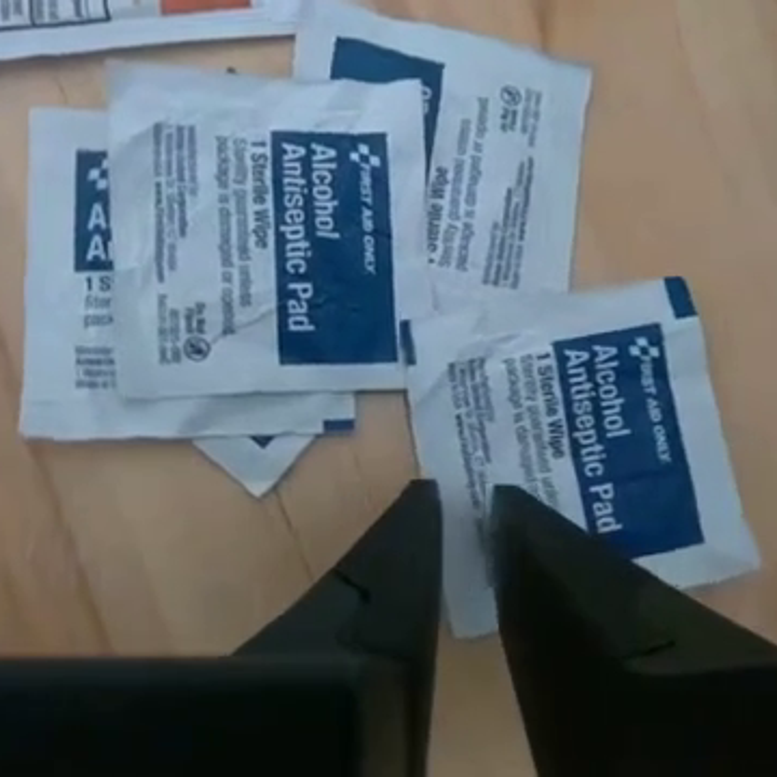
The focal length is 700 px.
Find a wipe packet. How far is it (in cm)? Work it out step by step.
Pixel: (564, 411)
Edges: (437, 479), (717, 415)
Span in the image = √((717 − 437)² + (479 − 415)²) = 287 px
Real span ≈ 4.9 cm
Distance = focal length × real span ÷ span in the image = 700 × 4.9 ÷ 287 = 12.0 cm
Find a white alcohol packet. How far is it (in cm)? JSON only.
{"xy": [76, 409], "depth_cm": 10.4}
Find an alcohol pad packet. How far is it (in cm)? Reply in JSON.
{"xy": [508, 98], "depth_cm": 12.0}
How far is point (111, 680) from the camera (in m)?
0.04
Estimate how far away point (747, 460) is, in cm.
11.8
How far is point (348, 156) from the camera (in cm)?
11.3
